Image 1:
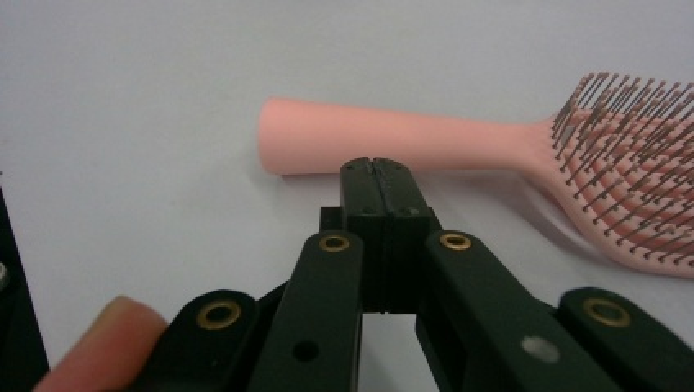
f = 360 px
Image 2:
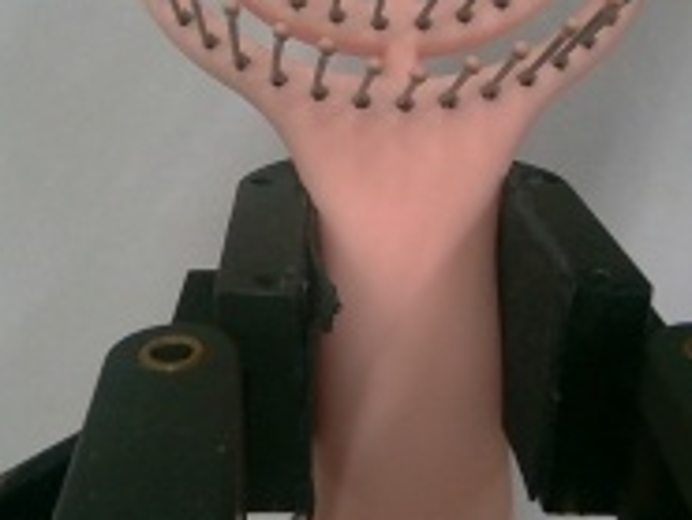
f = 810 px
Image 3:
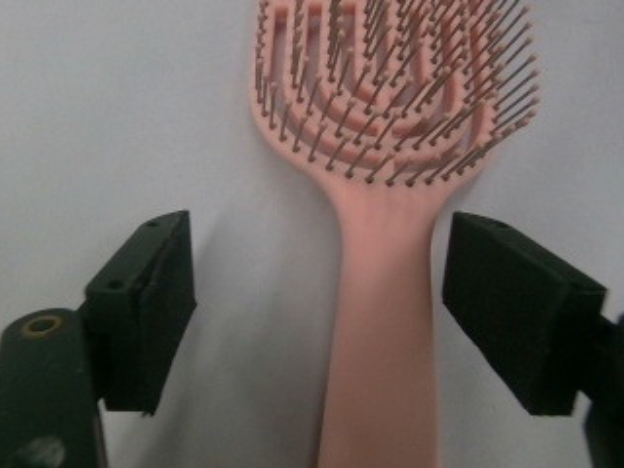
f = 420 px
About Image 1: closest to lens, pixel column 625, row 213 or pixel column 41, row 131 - pixel column 625, row 213
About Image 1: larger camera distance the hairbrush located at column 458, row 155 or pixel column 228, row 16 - pixel column 228, row 16
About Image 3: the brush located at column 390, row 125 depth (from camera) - 96 mm
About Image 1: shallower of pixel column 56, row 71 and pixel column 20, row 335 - pixel column 20, row 335
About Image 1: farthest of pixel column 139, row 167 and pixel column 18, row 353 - pixel column 139, row 167
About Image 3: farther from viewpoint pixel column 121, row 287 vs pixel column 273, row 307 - pixel column 273, row 307
